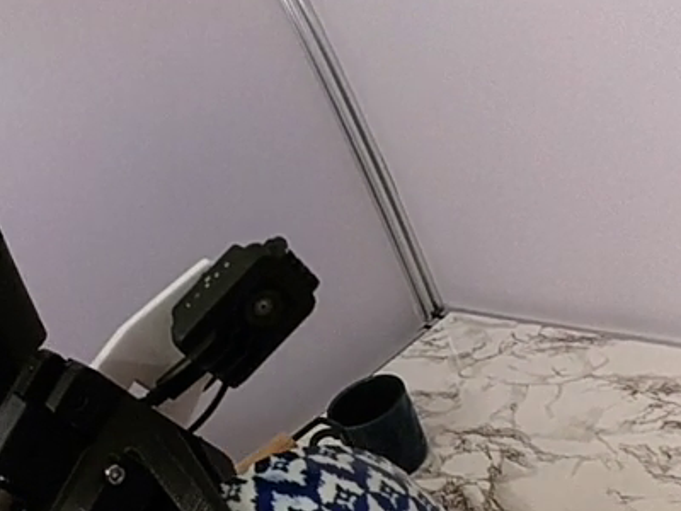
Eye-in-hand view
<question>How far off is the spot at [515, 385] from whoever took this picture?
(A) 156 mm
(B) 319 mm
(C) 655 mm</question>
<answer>C</answer>
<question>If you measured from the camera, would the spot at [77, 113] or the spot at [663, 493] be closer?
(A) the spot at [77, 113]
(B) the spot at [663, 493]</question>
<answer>B</answer>
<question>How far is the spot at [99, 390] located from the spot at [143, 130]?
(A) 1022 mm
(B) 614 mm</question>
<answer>B</answer>
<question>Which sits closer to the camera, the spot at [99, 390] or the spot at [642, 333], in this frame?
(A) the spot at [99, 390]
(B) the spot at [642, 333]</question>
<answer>A</answer>
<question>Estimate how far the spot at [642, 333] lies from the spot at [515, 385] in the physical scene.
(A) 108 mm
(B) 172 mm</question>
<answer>B</answer>
